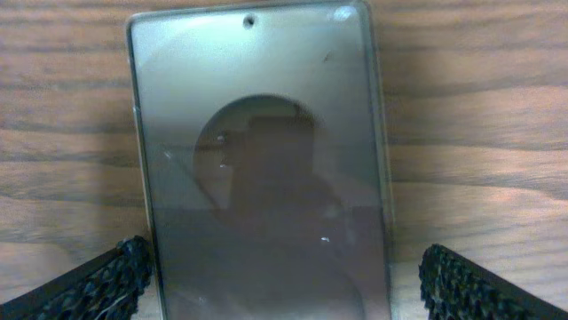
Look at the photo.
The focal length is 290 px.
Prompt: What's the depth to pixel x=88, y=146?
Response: 97 millimetres

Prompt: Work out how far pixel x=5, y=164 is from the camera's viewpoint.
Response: 95 millimetres

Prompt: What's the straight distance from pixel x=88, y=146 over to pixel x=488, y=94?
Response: 147 millimetres

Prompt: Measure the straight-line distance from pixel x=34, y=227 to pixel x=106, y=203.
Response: 25 millimetres

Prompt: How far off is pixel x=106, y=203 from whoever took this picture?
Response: 98 millimetres

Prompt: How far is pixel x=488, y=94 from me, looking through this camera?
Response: 110 millimetres

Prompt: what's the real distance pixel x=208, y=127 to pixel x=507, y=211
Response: 117 millimetres

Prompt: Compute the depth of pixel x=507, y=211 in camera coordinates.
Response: 111 millimetres

